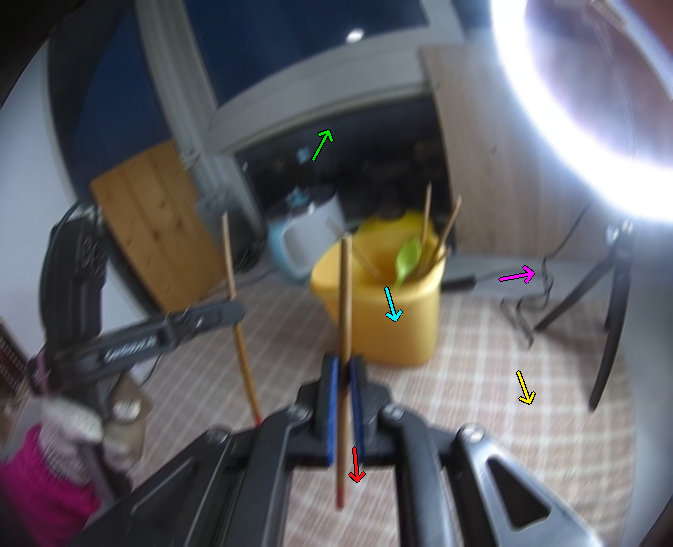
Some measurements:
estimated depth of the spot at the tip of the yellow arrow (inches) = 9
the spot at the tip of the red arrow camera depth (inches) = 9
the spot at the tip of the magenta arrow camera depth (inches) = 15
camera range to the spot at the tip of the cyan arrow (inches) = 10
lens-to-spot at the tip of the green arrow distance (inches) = 21
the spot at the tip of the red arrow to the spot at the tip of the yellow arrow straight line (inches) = 9
